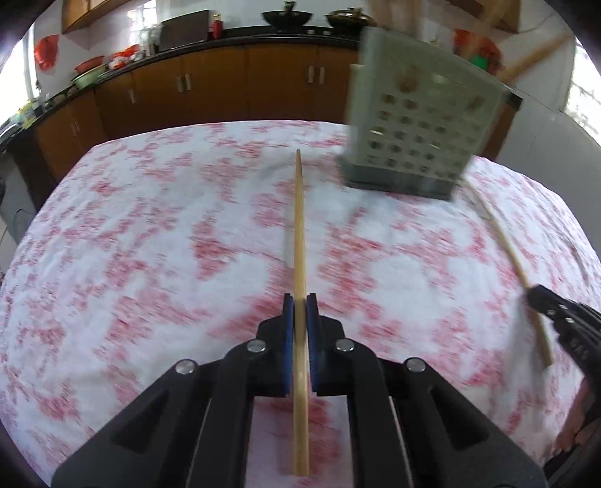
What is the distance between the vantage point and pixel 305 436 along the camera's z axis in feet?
0.261

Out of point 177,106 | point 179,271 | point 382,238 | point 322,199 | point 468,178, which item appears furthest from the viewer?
point 177,106

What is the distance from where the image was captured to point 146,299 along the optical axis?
12.0cm

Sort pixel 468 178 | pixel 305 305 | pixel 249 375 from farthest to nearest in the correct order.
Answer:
1. pixel 468 178
2. pixel 305 305
3. pixel 249 375

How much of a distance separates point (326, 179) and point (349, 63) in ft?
3.861

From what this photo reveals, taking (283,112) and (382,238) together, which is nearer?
(382,238)

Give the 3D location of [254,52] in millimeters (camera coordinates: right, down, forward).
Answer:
(-231, -993, 867)

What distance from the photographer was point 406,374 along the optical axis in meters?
0.062

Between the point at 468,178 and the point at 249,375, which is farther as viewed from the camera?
the point at 468,178

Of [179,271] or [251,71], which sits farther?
[251,71]

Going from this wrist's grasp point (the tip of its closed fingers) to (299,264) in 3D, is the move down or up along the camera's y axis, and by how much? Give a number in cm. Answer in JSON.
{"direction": "up", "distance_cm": 2.3}

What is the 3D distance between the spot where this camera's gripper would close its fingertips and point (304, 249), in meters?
0.038

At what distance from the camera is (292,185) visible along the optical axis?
0.643 ft

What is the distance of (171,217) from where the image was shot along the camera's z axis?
0.540 ft

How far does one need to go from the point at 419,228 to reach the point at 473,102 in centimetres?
12.1

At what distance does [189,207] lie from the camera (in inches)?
6.81

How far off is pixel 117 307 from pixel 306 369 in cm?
12.5

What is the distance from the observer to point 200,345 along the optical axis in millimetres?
108

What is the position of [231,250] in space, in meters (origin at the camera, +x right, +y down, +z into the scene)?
(-0.045, 0.004, 0.149)

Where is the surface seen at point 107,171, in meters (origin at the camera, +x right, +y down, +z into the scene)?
(-0.249, -0.096, 0.211)

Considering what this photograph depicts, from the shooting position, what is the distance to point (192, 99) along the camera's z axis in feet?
3.407

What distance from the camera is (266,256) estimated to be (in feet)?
0.484

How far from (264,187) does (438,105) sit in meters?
0.161

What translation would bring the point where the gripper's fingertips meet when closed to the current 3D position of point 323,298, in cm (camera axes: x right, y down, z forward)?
(1.4, -0.4, 0.1)

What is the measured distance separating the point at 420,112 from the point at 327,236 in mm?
123

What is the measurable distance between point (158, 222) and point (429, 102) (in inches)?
9.10

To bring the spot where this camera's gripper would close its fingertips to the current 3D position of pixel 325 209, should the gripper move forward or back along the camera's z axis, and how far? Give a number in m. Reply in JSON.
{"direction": "forward", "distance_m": 0.048}
